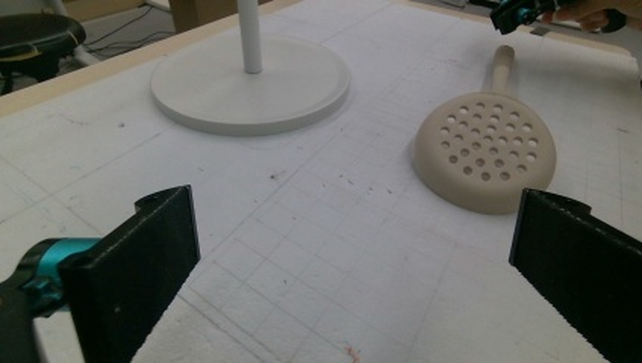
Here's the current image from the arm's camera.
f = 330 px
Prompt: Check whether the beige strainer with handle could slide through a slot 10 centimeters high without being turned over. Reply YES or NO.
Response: YES

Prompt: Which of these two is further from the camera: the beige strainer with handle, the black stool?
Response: black stool

